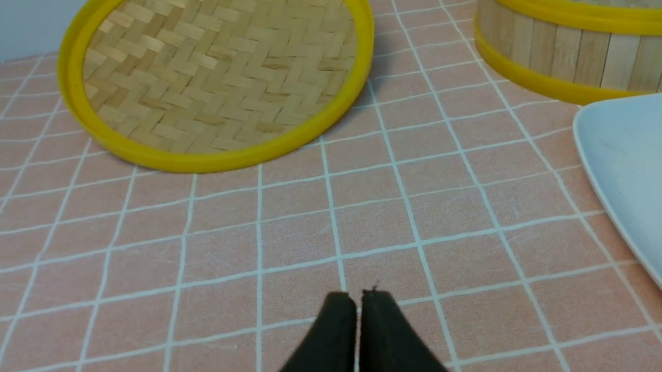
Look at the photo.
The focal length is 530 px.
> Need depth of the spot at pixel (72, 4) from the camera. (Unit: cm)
Around 56.4cm
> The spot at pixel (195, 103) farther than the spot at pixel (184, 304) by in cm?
Around 12.4cm
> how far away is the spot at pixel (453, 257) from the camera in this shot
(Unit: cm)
Around 29.7cm
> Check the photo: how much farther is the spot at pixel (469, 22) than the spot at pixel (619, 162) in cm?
Around 18.8cm
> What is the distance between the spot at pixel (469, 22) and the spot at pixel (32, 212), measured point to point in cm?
Around 40.3cm
